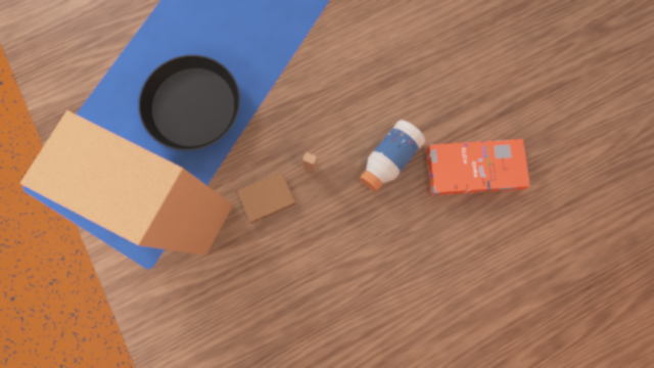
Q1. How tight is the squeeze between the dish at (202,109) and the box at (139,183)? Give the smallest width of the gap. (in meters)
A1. 0.03

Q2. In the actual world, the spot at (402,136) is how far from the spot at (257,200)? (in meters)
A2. 0.22

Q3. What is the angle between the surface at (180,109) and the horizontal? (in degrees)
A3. 0

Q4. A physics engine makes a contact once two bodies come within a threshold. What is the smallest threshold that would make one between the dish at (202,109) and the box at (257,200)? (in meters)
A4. 0.07

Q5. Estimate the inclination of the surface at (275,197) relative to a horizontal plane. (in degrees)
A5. 0

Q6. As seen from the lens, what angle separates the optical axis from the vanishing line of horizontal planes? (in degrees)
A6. 79

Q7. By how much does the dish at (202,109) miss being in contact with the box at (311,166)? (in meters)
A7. 0.12

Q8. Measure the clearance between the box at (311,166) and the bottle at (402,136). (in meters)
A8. 0.06

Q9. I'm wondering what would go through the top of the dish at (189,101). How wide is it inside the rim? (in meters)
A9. 0.14

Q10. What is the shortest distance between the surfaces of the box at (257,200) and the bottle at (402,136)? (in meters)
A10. 0.10

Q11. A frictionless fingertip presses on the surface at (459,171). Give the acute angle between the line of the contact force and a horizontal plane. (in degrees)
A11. 90

